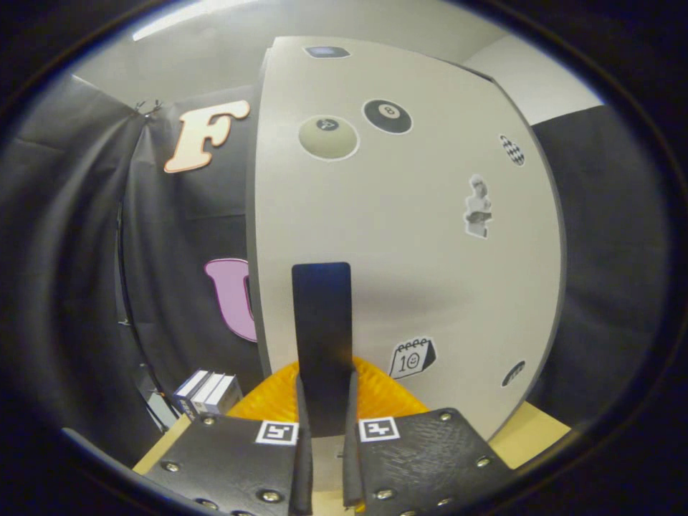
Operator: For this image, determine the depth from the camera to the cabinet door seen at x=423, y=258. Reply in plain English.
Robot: The cabinet door seen at x=423, y=258 is at a depth of 18.4 centimeters.
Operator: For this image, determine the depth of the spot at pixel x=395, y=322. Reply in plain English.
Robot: The spot at pixel x=395, y=322 is at a depth of 18.0 centimeters.
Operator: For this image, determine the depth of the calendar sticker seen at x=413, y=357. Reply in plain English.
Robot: The calendar sticker seen at x=413, y=357 is at a depth of 18.5 centimeters.
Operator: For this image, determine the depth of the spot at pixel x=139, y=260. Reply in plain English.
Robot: The spot at pixel x=139, y=260 is at a depth of 55.5 centimeters.
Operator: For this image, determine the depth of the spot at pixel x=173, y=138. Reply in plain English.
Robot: The spot at pixel x=173, y=138 is at a depth of 57.7 centimeters.
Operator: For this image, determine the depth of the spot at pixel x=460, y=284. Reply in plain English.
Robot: The spot at pixel x=460, y=284 is at a depth of 19.2 centimeters.
